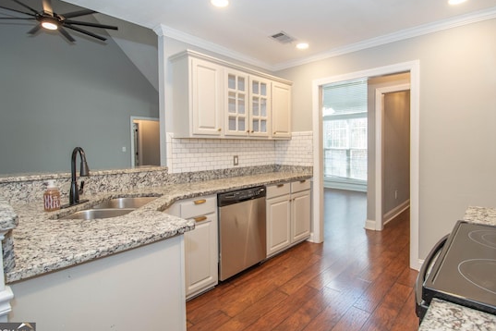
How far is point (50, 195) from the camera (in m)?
1.643
